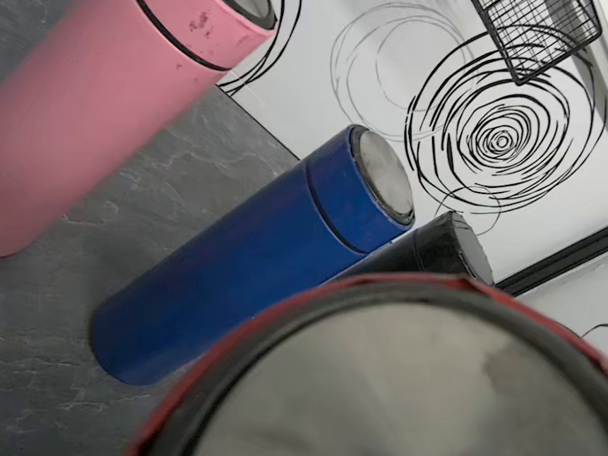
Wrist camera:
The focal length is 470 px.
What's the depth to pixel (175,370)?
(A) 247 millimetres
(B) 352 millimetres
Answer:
(B)
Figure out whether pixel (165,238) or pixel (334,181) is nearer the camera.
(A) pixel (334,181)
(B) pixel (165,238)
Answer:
(A)
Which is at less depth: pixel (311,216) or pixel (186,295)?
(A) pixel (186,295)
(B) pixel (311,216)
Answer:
(B)
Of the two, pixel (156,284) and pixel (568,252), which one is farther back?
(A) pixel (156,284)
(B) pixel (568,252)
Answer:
(B)
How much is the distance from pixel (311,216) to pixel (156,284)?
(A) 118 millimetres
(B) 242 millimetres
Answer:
(A)
